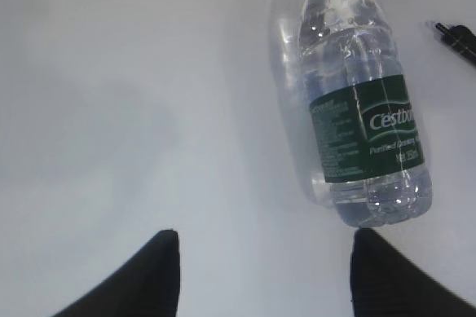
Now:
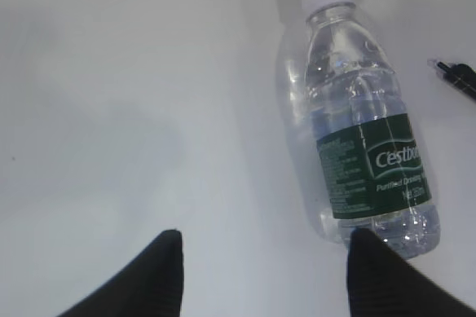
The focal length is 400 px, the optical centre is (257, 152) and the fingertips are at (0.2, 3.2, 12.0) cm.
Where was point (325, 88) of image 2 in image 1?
[319, 47]
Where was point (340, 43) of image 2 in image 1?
out of view
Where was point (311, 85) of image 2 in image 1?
[305, 45]
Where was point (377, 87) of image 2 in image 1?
[374, 46]
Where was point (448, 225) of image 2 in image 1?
[440, 189]
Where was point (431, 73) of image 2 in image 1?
[429, 35]
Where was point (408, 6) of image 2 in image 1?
out of view
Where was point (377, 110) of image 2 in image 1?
[373, 71]
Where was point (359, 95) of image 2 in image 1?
[355, 55]
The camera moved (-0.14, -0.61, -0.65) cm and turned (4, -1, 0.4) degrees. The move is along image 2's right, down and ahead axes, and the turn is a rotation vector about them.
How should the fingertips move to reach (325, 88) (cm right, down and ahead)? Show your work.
Match in image 1: (319, 47)
Lens distortion: small
Corrected for the turn = (319, 47) rotated by (-4, 1, -0.4) degrees = (325, 76)
Disparity in y = 76 - 88 = -12 px
Pixels from centre = 76 - 152 = -76 px
Depth = (focal length * move down - pixels from centre * move ahead) / disparity = (400 * (-0.61) - (-76) * (-0.65)) / (-12) = (-244 - 49.4) / (-12) = -293.4 / (-12) = 24.4 cm
Right of the camera = (x - centre x) * depth / focal length = (325 - 257) * 24.4 / 400 = 4.1 cm
Down from the camera = (y - centre y) * depth / focal length = (88 - 152) * 24.4 / 400 = -3.9 cm
Offset = (right, down, depth) - fingertips = (4.1, -3.9, 24.4) - (0.2, 3.2, 12.0) = (3.9, -7.1, 12.4) cm
Between the fingers? no
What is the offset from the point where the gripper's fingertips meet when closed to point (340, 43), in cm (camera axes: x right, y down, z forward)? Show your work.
Match in image 1: out of view, so can't triangulate
Depth by eye: about 24.5 cm
Right of the camera = (x - centre x) * depth / focal length = (340 - 257) * 24.5 / 400 = 5.1 cm
Down from the camera = (y - centre y) * depth / focal length = (43 - 152) * 24.5 / 400 = -6.7 cm
Offset = (right, down, depth) - fingertips = (5.1, -6.7, 24.5) - (0.2, 3.2, 12.0) = (4.9, -9.9, 12.5) cm
Between the fingers? no
